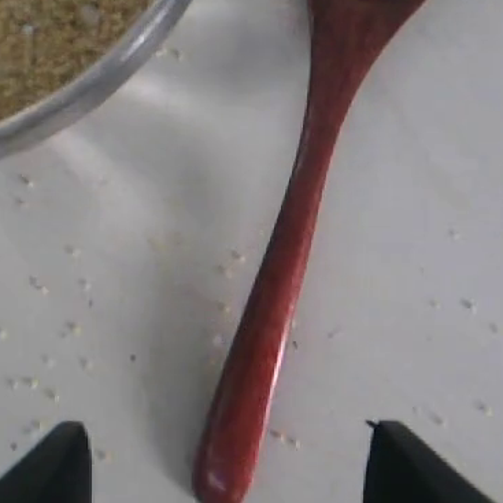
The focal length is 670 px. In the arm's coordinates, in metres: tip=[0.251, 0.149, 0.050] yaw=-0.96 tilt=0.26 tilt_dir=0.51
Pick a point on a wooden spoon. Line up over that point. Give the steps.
Wooden spoon: pixel (281, 265)
Where the gripper would land: (222, 392)
Offset right in the image ≈ 0.014 m
Offset up in the image ≈ 0.034 m
Image right, in the arm's axes = (cos(yaw), sin(yaw)) = (cos(-0.96), sin(-0.96)) = (0.574, -0.819)
Image up, in the arm's axes = (-sin(yaw), cos(yaw)) = (0.819, 0.574)
Move = offset right * image right + offset up * image up = 0.014 * (0.574, -0.819) + 0.034 * (0.819, 0.574) = (0.036, 0.008) m
New position = tip + move = (0.251, 0.149) + (0.036, 0.008) = (0.287, 0.157) m
Length of the move = sqrt(0.036^2 + 0.008^2) = 0.037 m
Lined up before the move (within 0.02 m)? 0.037 >= 0.02, so no
